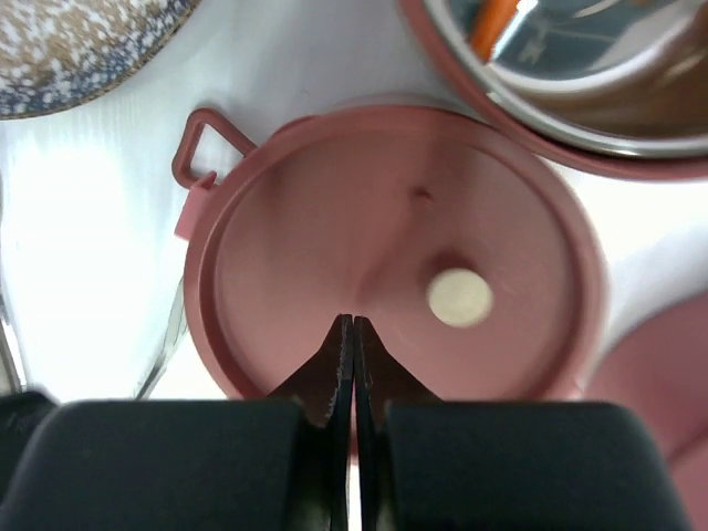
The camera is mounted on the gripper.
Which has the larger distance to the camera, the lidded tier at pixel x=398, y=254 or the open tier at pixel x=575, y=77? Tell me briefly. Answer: That's the open tier.
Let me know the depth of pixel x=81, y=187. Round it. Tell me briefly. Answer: Estimated at 0.21m.
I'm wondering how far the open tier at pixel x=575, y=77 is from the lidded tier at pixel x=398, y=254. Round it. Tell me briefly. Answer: Looks like 0.11m.
